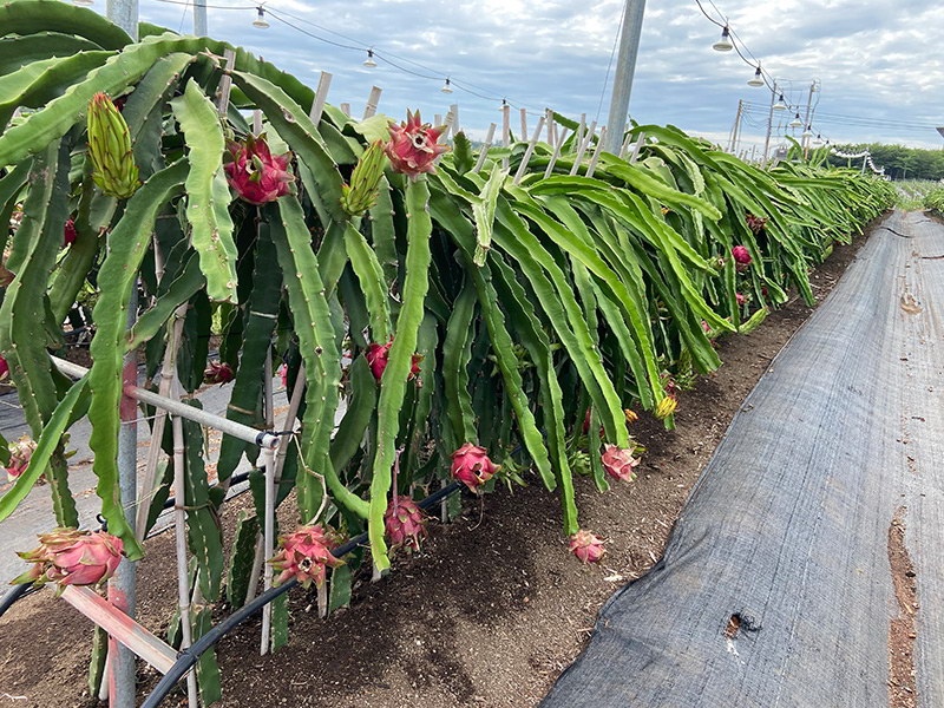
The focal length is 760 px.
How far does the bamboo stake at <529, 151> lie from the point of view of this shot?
About 210 centimeters.

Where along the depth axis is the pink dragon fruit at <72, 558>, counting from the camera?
About 115 centimeters.

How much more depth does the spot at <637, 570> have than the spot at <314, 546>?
About 84 centimeters.

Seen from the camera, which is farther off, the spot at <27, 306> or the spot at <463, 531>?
The spot at <463, 531>.

